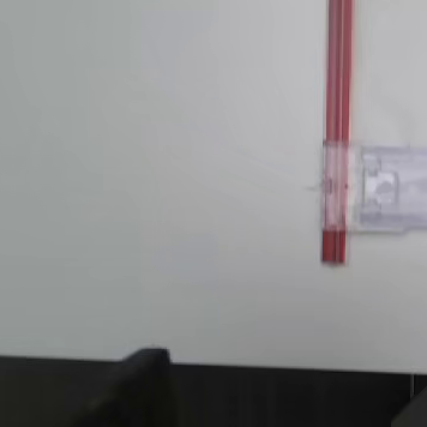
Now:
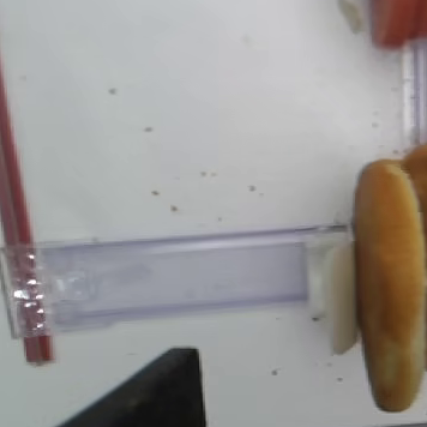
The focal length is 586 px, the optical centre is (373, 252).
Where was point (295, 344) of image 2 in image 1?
out of view
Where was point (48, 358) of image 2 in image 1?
[342, 261]
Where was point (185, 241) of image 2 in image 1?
out of view
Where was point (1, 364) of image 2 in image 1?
[296, 261]
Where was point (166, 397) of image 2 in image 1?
on the gripper
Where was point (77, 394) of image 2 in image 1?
[359, 302]
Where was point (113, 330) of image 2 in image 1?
[407, 239]
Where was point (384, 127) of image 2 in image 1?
out of view
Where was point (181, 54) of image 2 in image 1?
out of view
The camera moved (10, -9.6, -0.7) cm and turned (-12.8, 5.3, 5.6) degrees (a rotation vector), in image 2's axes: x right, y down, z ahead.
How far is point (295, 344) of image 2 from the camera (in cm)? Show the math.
In image 1: out of view, so can't triangulate
Estimated depth ≈ 26.5 cm
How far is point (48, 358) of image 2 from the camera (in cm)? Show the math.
In image 1: (342, 261)
Lens distortion: small
Corrected for the turn = (342, 261) rotated by (12.8, -5.3, -5.6) degrees = (280, 134)
Disparity in x = 280 − 48 = 232 px
Pixels from centre = 280 − 373 = -93 px
Depth = (focal length × move right − pixels from centre × move ahead) / disparity = (586 × 10 − (-93) × (-0.7)) / 232 = (5860 − 65.1) / 232 = 5794.9 / 232 = 25.0 cm
